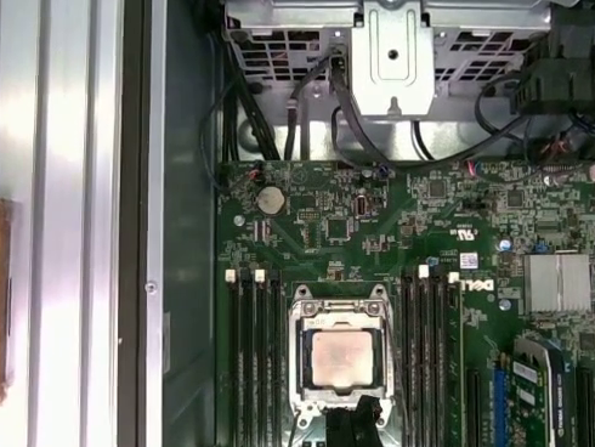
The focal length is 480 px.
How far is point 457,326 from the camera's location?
1.060 feet

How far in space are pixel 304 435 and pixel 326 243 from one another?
0.459 ft

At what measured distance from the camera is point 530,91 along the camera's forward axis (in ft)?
0.93

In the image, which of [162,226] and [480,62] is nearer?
[162,226]

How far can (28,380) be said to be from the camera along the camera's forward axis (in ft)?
1.24

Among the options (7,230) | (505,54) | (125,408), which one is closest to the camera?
(125,408)

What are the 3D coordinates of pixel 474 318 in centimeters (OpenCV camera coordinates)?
(13.0, 7.0, 34.6)

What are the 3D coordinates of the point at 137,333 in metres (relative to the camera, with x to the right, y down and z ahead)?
(-0.067, 0.046, 0.204)

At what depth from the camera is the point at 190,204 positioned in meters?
0.29

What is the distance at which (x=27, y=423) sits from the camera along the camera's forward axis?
1.226 ft

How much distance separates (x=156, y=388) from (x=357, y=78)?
0.20m

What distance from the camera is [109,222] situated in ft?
1.26

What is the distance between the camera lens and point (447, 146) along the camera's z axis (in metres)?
0.37

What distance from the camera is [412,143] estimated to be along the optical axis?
0.37 meters

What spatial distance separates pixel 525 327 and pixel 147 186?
11.16 inches

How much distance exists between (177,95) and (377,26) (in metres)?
0.12

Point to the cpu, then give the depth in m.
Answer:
(339, 360), 0.339 m

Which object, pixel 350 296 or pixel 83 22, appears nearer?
pixel 350 296
